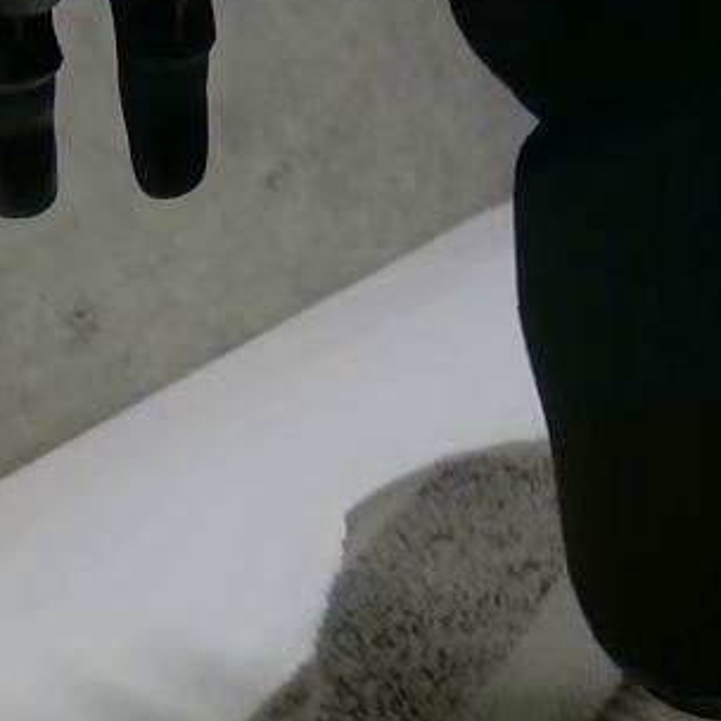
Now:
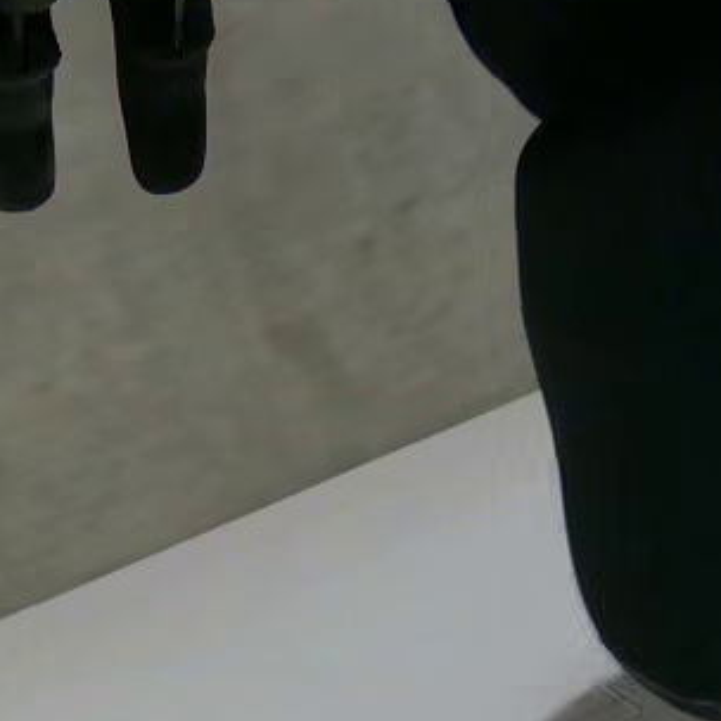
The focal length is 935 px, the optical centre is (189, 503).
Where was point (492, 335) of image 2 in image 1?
[48, 368]
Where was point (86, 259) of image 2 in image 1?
out of view
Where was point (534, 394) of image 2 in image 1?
[101, 425]
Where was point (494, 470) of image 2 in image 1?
[37, 510]
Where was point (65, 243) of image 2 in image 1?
out of view
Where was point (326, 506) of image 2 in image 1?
out of view
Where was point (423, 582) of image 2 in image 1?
out of view
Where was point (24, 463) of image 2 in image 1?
out of view
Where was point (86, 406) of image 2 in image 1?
out of view
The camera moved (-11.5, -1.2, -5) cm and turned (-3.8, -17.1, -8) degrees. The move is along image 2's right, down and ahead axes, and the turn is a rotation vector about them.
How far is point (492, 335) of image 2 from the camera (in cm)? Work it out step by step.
Same point in image 1: (48, 368)
Lens distortion: small
With the camera's turn undone = (48, 368) rotated by (3.8, 17.1, 8) degrees = (353, 304)
Disparity in x = 353 - 492 = -139 px
Pixels from centre = 353 - 189 = 164 px
Depth = (focal length × move right - pixels from centre × move ahead) / disparity = (935 × (-11.5) - 164 × (-5)) / (-139) = (-10752.5 - (-820)) / (-139) = -9932.5 / (-139) = 71.5 cm
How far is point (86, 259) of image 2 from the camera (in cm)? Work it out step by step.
Same point in image 1: out of view, so can't triangulate
Depth by eye ≈ 63.9 cm
